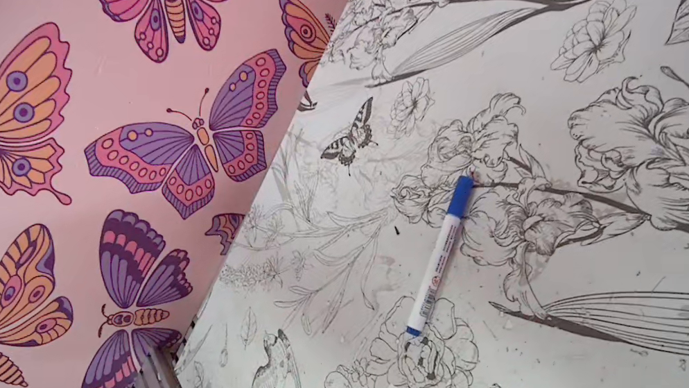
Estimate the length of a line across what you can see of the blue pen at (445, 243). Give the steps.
Actual size ≈ 13.8 cm
Opposite edges: (413, 335), (469, 176)
Size in pixels = √((469 − 413)² + (335 − 176)²) = 169 px
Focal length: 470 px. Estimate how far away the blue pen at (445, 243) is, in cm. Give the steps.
Distance = focal length × actual size ÷ size in pixels = 470 × 13.8 ÷ 169 = 38.4 cm
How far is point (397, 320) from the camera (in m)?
0.434
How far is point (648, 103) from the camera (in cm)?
32.9
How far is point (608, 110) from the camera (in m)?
0.348
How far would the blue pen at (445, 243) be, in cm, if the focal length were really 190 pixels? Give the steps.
Distance = focal length × actual size ÷ size in pixels = 190 × 13.8 ÷ 169 = 15.5 cm
